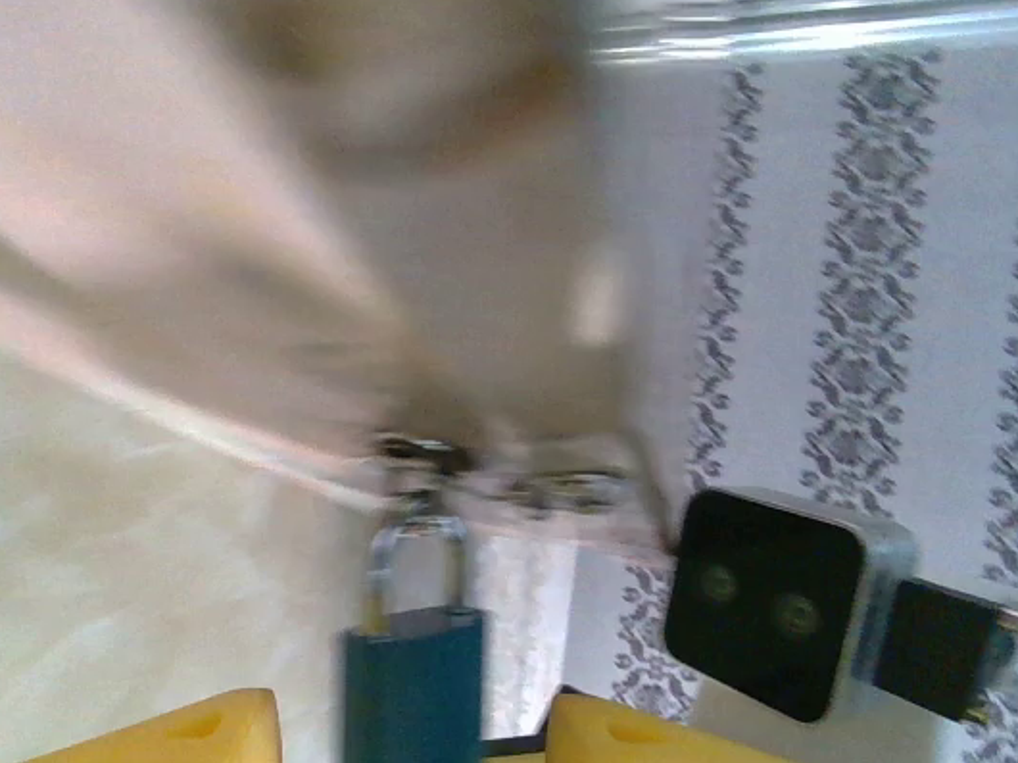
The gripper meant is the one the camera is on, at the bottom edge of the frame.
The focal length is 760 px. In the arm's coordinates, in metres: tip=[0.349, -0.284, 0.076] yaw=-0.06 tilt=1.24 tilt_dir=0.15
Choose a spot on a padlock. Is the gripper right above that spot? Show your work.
Padlock: at (412, 702)
Where the gripper would land: (372, 720)
Gap right in the image: about 0.005 m
Gap up in the image: about 0.001 m
Image right, in the arm's axes = (cos(yaw), sin(yaw)) = (cos(-0.06), sin(-0.06)) = (0.998, -0.060)
Image up, in the arm's axes = (-sin(yaw), cos(yaw)) = (0.060, 0.998)
Move = gap right * image right + gap up * image up = 0.005 * (0.998, -0.060) + 0.001 * (0.060, 0.998) = (0.005, 0.001) m
New position = tip + move = (0.349, -0.284) + (0.005, 0.001) = (0.354, -0.283) m
Distance to move = sqrt(0.005^2 + 0.001^2) = 0.005 m
Lined up (within 0.02 m)? 0.005 < 0.02, so yes
